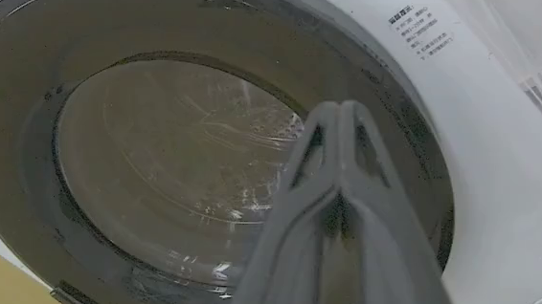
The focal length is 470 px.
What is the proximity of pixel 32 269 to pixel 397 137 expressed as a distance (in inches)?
18.02

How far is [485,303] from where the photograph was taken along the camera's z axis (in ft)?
1.727

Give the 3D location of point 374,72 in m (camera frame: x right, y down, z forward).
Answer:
(0.077, -0.059, 0.338)

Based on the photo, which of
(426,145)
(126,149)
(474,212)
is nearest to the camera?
(426,145)

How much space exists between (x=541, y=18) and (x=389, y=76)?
655 mm

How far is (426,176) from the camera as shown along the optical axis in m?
0.380

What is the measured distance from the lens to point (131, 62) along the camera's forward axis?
45.3cm

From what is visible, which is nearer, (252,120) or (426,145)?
(426,145)

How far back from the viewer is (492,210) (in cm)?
44.5

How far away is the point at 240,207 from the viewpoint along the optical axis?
0.574m

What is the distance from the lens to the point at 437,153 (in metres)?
0.367

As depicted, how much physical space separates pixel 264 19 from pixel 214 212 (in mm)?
312

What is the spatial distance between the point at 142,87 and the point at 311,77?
200 millimetres

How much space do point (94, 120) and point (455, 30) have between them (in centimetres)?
36.7

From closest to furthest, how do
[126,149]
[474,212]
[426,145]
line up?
[426,145]
[474,212]
[126,149]

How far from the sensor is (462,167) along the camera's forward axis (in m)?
0.421

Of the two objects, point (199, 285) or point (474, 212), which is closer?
point (474, 212)

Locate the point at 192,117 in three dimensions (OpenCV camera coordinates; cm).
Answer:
(-8.0, -3.8, 50.1)

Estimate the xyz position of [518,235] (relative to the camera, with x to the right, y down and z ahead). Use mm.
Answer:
(248, 85, 458)

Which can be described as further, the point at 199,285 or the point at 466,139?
the point at 199,285

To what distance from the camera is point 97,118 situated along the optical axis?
507mm

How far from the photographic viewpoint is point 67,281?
597 millimetres

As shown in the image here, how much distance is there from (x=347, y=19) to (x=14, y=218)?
1.401 ft
